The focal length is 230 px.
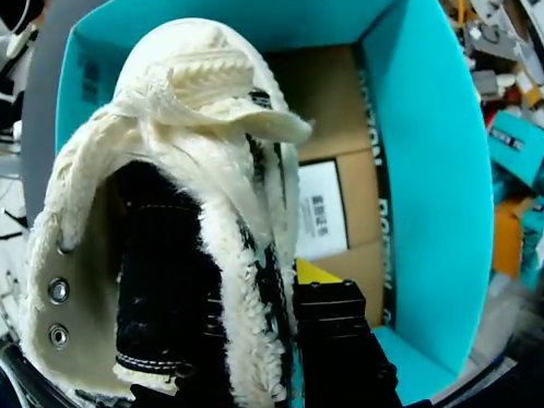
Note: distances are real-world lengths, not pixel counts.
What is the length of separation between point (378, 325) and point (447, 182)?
23.0 centimetres

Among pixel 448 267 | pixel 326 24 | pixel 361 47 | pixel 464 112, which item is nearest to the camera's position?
pixel 464 112

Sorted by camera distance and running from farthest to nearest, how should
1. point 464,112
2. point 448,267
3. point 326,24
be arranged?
point 326,24, point 448,267, point 464,112

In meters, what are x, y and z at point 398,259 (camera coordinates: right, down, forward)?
(0.142, 0.067, 0.232)

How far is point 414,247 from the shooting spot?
202mm

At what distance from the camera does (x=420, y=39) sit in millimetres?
125

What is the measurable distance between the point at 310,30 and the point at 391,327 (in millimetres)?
386

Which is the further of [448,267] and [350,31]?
[350,31]

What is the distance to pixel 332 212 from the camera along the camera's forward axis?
0.258m

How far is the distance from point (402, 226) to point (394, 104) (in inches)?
5.01

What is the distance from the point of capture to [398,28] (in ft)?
0.468

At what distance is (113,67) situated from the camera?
0.155 meters

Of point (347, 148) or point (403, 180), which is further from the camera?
point (347, 148)

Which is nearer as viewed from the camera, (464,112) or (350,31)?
(464,112)

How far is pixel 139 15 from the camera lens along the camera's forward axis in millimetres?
111

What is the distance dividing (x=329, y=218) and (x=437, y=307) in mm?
159

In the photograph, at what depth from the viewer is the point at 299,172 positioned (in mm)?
253

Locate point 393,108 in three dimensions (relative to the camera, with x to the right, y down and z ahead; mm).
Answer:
(119, -92, 190)

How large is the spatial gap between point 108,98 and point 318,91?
226 millimetres

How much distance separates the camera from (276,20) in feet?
0.543

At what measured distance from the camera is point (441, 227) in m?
0.161

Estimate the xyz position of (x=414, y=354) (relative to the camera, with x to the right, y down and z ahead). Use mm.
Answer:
(166, 191, 197)

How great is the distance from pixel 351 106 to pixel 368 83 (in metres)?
0.035
